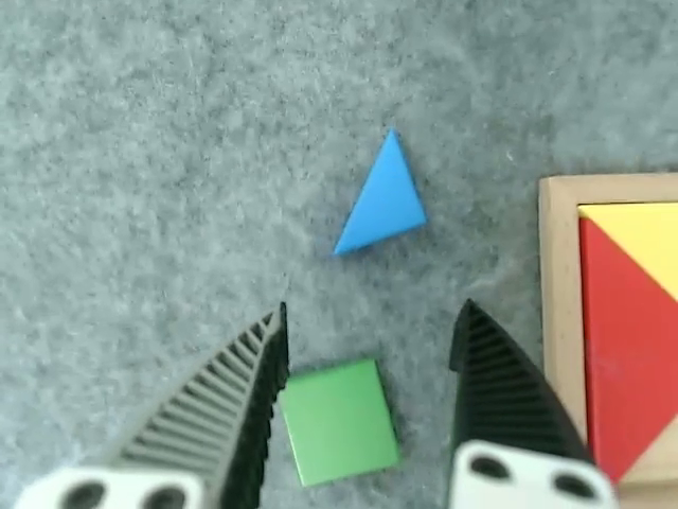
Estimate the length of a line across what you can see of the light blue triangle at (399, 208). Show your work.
Physical size ≈ 2.4 cm
Opposite edges: (361, 190), (425, 220)
Size in the image = √((425 − 361)² + (220 − 190)²) = 71 px
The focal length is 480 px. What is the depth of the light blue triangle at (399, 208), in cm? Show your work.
Distance = focal length × physical size / size in the image = 480 × 2.4 / 71 = 16.2 cm
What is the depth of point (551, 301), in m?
0.16
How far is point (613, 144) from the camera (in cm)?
17.1
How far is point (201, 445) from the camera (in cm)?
8.2
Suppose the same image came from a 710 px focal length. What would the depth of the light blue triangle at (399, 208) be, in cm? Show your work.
Distance = focal length × physical size / size in the image = 710 × 2.4 / 71 = 24.0 cm
